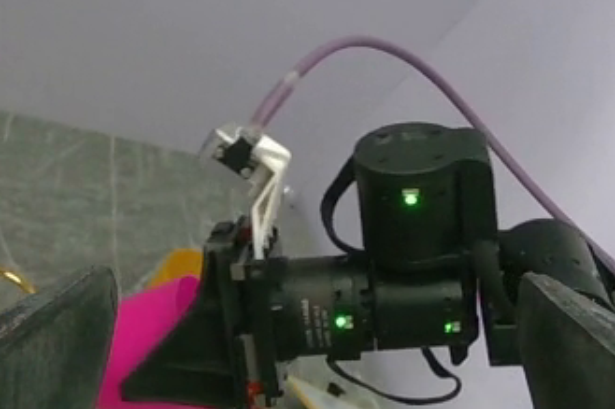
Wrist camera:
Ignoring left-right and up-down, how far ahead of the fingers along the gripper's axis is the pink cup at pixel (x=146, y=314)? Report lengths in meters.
about 0.150 m

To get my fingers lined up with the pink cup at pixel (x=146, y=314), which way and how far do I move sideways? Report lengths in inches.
left: 4.4 in

